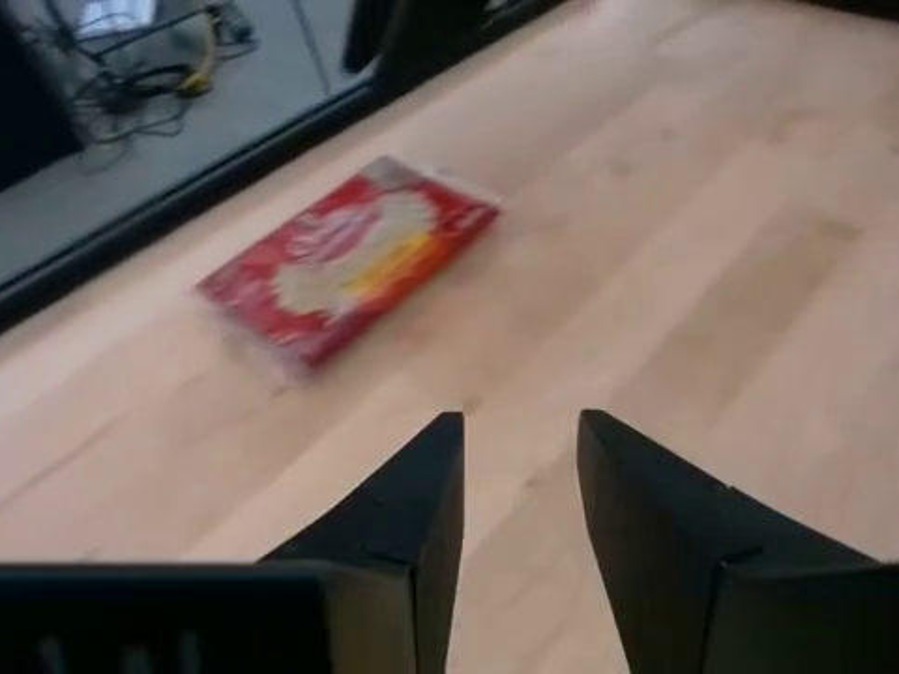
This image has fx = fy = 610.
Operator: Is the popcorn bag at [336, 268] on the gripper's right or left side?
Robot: Hmm, left.
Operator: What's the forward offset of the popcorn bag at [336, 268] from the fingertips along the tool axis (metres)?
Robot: The popcorn bag at [336, 268] is 0.244 metres ahead.
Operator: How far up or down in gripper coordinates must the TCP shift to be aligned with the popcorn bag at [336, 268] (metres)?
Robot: Move the gripper 0.022 metres down.
